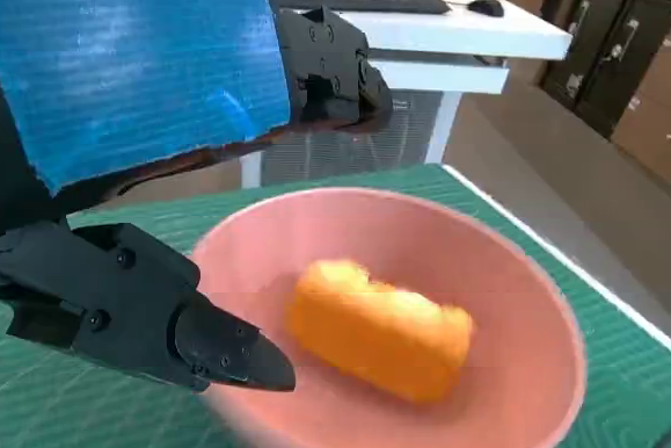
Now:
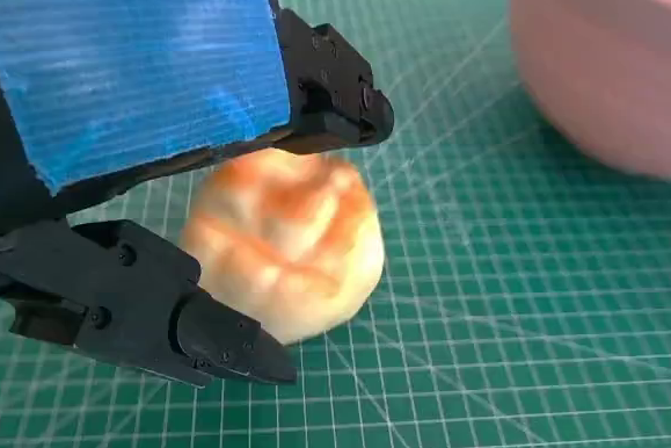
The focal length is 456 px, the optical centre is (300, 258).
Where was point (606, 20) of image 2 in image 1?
[244, 436]
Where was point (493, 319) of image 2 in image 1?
out of view
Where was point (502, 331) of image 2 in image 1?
out of view
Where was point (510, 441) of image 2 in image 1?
out of view
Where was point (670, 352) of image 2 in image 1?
out of view
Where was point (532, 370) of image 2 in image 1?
out of view
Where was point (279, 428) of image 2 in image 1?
out of view
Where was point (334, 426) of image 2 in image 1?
out of view
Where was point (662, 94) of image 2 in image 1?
out of view
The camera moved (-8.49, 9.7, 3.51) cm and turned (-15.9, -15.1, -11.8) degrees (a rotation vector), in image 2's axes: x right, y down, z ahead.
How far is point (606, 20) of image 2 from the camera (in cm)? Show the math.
Match in image 1: (244, 436)
Lens distortion: small
Corrected for the turn = (244, 436) rotated by (15.9, 15.1, 11.8) degrees = (344, 299)
Parallax in y = 299 − 20 = 279 px
Pixels from centre = 299 − 258 = 41 px
Depth = (focal length × move down − pixels from centre × move ahead) ÷ parallax = (456 × 9.7 − 41 × 3.51) ÷ 279 = (4423.2 − 143.91) ÷ 279 = 4279.29 ÷ 279 = 15.3 cm
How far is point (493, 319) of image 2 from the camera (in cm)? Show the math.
Match in image 1: out of view, so can't triangulate
Depth ≈ 18.0 cm
